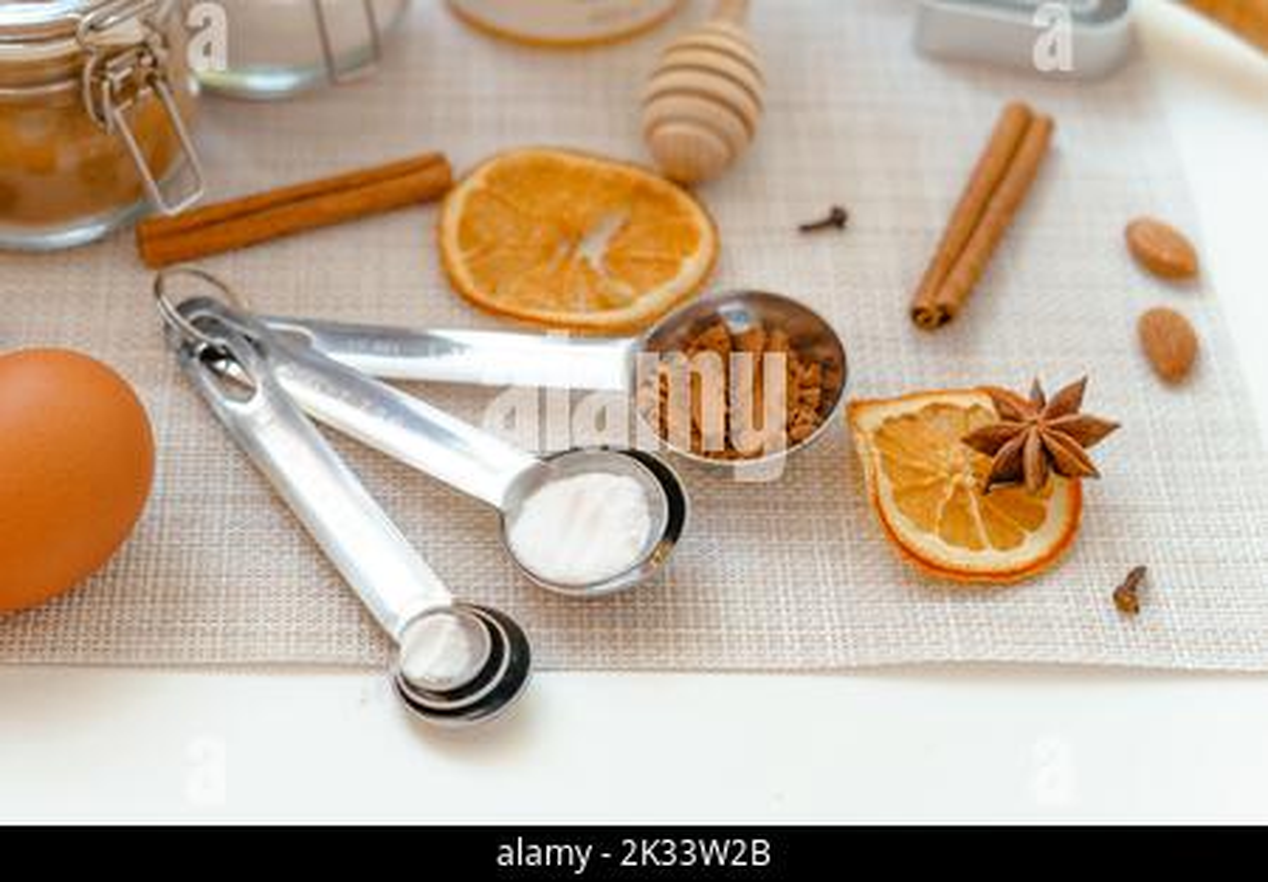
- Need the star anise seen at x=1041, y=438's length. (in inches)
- 1.1 inches
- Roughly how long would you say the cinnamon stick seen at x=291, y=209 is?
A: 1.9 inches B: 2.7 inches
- B: 2.7 inches
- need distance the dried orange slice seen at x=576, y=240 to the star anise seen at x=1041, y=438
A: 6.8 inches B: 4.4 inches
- B: 4.4 inches
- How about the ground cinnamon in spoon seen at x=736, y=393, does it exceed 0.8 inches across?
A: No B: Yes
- B: Yes
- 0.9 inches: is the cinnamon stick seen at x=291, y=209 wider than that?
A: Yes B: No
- B: No
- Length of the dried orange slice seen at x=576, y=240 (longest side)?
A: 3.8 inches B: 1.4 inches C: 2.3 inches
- C: 2.3 inches
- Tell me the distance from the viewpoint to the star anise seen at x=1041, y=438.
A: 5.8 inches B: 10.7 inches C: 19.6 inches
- C: 19.6 inches
